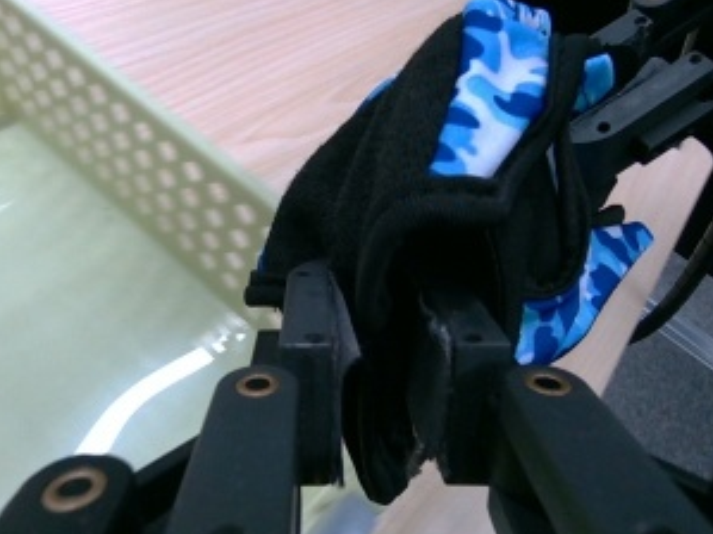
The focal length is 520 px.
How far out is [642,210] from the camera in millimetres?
420

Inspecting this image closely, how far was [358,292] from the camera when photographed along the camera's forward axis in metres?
0.090

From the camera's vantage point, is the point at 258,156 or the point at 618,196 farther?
the point at 618,196

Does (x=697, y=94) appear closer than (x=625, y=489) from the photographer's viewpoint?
No

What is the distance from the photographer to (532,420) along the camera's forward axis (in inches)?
2.45

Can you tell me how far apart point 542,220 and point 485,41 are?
3.4 cm

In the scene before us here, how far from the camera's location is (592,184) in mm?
138

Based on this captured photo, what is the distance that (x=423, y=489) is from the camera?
236 mm

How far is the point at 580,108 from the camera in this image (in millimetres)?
134

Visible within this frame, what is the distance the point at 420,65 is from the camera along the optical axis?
0.311 feet

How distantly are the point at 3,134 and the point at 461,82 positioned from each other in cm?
28.8

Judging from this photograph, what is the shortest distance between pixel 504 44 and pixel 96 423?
20.6cm

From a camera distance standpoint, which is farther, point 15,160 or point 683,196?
point 683,196

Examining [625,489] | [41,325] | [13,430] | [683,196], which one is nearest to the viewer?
[625,489]

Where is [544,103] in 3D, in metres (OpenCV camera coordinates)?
(0.033, -0.029, 0.093)

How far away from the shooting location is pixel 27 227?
25.0cm

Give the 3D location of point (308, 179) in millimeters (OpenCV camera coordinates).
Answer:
(-11, -19, 114)

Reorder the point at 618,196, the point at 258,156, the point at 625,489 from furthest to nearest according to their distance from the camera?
the point at 618,196 → the point at 258,156 → the point at 625,489

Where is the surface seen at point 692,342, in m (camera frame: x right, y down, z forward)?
(0.949, 0.213, 1.508)

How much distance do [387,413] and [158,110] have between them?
171 mm

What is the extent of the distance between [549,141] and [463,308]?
34 mm

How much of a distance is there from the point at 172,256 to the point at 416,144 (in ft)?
0.672

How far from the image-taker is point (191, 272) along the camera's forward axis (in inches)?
10.24
